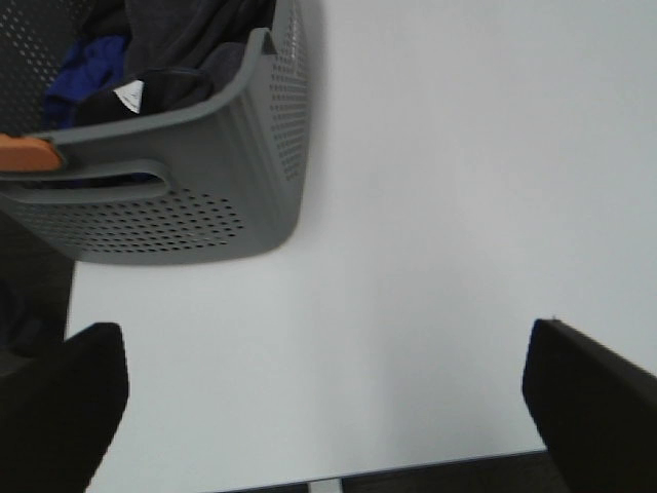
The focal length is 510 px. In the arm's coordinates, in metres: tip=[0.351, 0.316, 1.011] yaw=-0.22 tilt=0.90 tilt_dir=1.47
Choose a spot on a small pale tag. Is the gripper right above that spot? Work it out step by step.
Small pale tag: pixel (128, 92)
Spot straight below the gripper: (376, 464)
Offset right in the picture ≈ -0.187 m
Offset up in the picture ≈ 0.274 m
Picture right, in the arm's axes = (cos(yaw), sin(yaw)) = (cos(-0.22), sin(-0.22)) = (0.976, -0.218)
Picture up, in the arm's axes = (-sin(yaw), cos(yaw)) = (0.218, 0.976)
Move = offset right × picture right + offset up × picture up = -0.187 × (0.976, -0.218) + 0.274 × (0.218, 0.976) = (-0.123, 0.308) m
Target = tip + move = (0.351, 0.316) + (-0.123, 0.308) = (0.228, 0.624) m
Length of the move = √((-0.123)² + 0.308²) = 0.332 m
Lined up (within 0.02 m)? 0.332 ≥ 0.02, so no
